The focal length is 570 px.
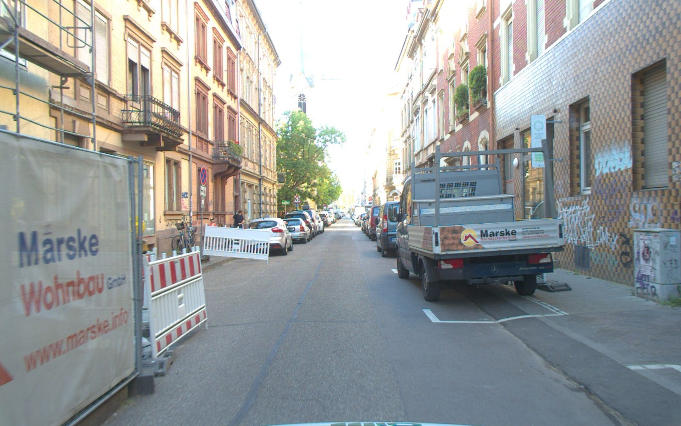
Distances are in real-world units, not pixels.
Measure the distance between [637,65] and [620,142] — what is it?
1398 millimetres

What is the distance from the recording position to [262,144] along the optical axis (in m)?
44.2

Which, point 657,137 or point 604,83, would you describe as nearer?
point 657,137

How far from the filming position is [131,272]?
4.88 metres

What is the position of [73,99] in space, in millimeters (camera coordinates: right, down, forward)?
(-6720, -2576, 14128)

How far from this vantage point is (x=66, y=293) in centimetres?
376

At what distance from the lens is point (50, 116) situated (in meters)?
13.1

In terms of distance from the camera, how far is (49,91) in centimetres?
1310

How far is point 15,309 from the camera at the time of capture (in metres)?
3.19

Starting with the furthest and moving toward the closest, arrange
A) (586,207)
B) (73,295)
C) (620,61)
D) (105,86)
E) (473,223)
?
(105,86), (586,207), (620,61), (473,223), (73,295)

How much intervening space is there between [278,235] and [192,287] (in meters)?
14.7

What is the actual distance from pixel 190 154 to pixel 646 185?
18726mm

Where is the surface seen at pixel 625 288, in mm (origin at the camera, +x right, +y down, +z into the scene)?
(4818, 1299, 9872)

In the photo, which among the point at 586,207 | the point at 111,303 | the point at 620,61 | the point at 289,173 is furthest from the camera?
the point at 289,173

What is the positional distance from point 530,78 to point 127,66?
1209 cm

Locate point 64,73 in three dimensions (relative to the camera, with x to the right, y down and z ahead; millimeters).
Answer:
(-6411, -2947, 13033)

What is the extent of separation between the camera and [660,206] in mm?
9511

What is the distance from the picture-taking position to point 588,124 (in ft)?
42.4

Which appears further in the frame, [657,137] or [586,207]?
[586,207]

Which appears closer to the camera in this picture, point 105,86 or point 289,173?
point 105,86

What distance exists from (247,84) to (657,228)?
34091 millimetres

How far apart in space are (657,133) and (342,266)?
28.7ft

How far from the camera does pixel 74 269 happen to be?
387 centimetres
